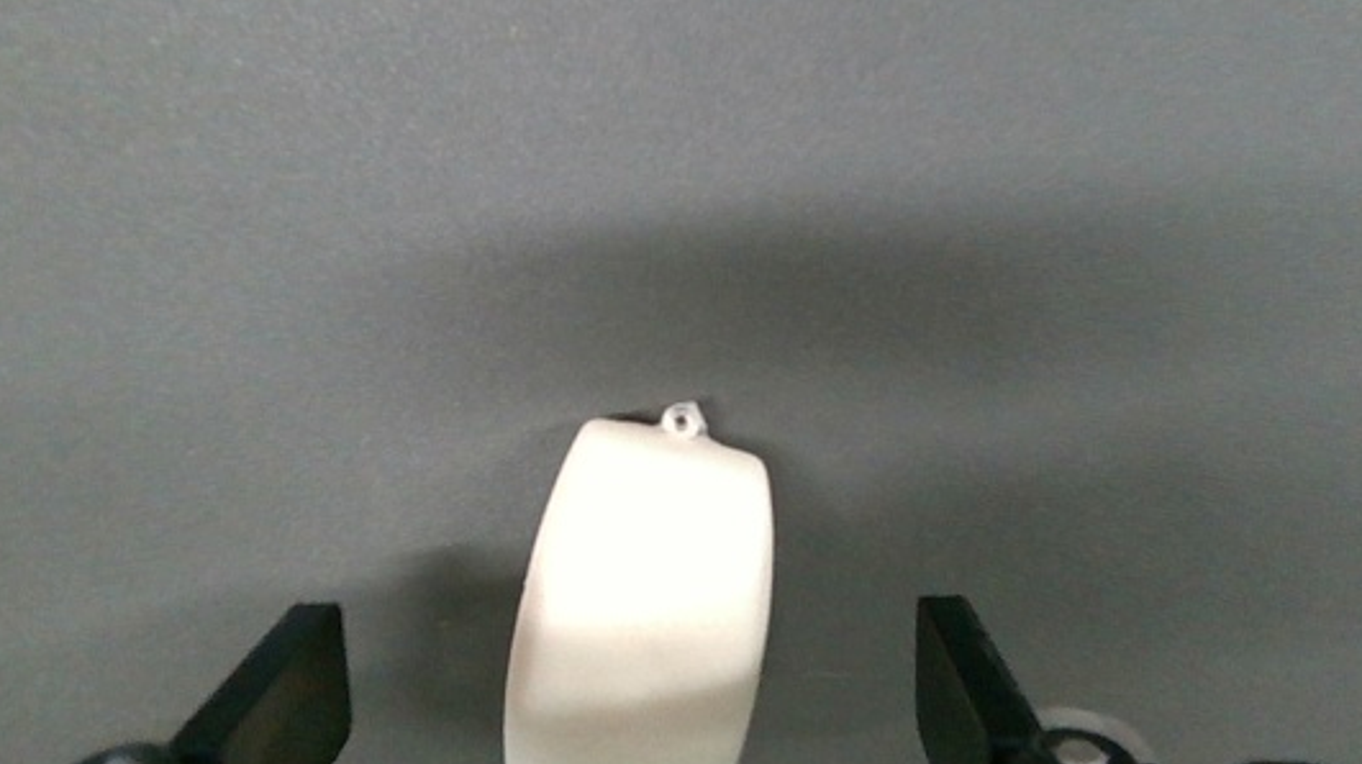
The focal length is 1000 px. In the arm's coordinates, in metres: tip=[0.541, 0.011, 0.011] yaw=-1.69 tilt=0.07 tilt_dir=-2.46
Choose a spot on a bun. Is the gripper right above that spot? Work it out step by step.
Bun: at (645, 624)
Where the gripper would land: (635, 666)
Error right in the image: about 0.002 m
Error up in the image: about 0.015 m
Image right, in the arm's axes = (cos(yaw), sin(yaw)) = (cos(-1.69), sin(-1.69)) = (-0.119, -0.993)
Image up, in the arm's axes = (-sin(yaw), cos(yaw)) = (0.993, -0.119)
Move = error right * image right + error up * image up = 0.002 * (-0.119, -0.993) + 0.015 * (0.993, -0.119) = (0.015, -0.004) m
Goal = tip + move = (0.541, 0.011) + (0.015, -0.004) = (0.556, 0.007) m
Length of the move = sqrt(0.015^2 + (-0.004)^2) = 0.016 m
Lined up (within 0.02 m)? 0.016 < 0.02, so yes
